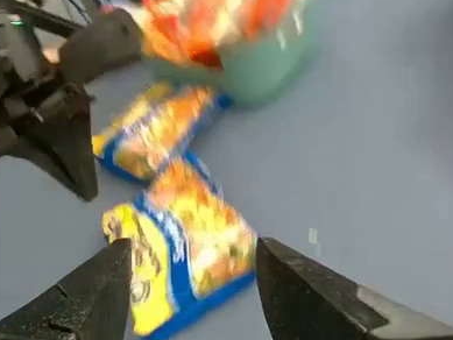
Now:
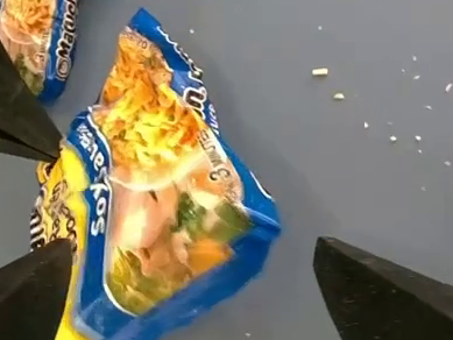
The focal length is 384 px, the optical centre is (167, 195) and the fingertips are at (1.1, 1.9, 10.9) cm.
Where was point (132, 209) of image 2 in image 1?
[204, 250]
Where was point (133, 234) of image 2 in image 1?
[207, 260]
